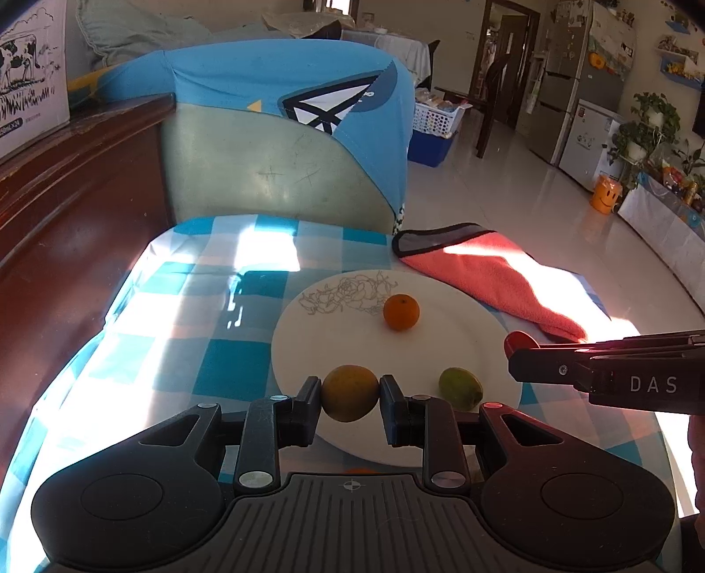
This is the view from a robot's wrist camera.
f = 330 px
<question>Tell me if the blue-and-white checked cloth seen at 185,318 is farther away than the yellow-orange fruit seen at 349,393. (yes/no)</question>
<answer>Yes</answer>
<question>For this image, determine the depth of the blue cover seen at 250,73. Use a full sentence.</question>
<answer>In this image, the depth of the blue cover seen at 250,73 is roughly 28.8 centimeters.</answer>
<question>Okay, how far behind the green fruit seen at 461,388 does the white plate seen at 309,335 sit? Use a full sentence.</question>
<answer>From the viewpoint, the white plate seen at 309,335 is farther than the green fruit seen at 461,388 by approximately 4.8 centimeters.</answer>
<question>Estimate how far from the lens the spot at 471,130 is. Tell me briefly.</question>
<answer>The spot at 471,130 is at a depth of 261.1 centimeters.</answer>
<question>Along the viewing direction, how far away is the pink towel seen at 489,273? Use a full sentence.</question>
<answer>The pink towel seen at 489,273 is at a depth of 35.1 centimeters.</answer>
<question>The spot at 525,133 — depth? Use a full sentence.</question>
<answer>In camera coordinates, the spot at 525,133 has a depth of 294.2 centimeters.</answer>
